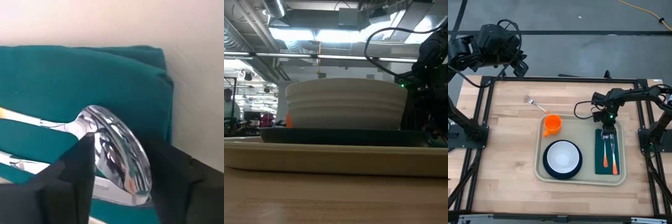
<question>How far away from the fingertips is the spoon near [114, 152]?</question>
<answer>0.011 metres.</answer>
